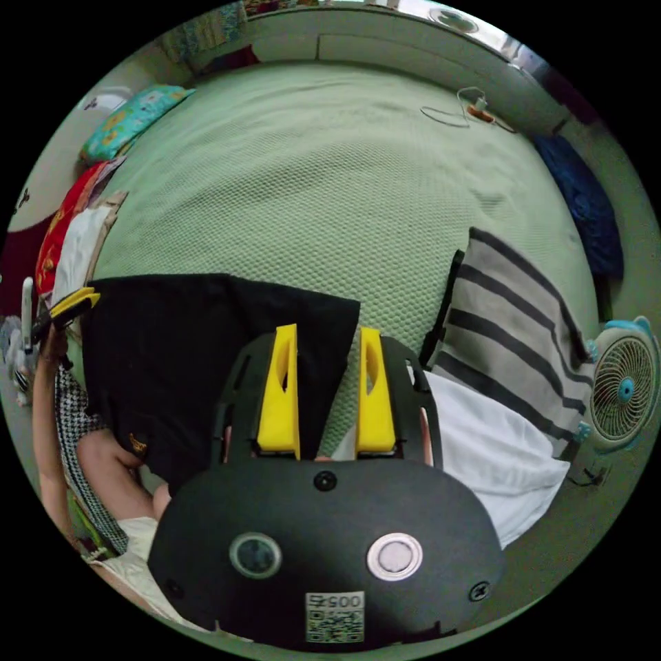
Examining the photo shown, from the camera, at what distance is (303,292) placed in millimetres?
190

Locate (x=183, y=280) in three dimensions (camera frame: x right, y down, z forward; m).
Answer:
(-0.184, -0.065, 0.189)

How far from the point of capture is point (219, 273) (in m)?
0.192

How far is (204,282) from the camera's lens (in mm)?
188

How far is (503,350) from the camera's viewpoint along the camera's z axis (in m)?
0.108

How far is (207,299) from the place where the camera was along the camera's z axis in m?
0.187

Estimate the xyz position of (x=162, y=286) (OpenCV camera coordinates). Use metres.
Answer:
(-0.224, -0.062, 0.189)

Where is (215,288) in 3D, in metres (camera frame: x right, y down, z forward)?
(-0.132, -0.050, 0.188)

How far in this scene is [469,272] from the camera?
12.5cm

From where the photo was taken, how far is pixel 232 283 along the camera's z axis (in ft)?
0.616

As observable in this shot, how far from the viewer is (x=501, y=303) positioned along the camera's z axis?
0.367 feet

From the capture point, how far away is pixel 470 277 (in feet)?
0.406
